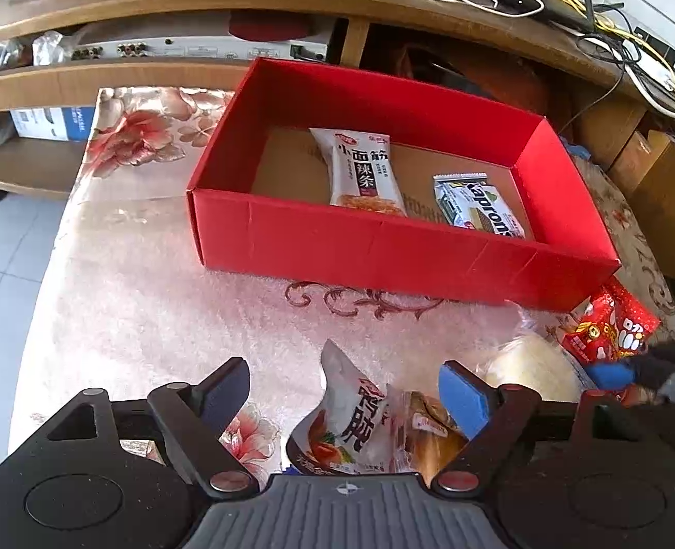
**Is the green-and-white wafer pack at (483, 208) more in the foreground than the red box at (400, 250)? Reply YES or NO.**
NO

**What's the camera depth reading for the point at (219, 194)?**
~19.3 centimetres

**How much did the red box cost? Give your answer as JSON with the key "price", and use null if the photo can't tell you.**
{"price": null}

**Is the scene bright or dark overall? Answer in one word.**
Bright

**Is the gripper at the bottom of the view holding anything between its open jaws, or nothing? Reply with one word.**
Nothing

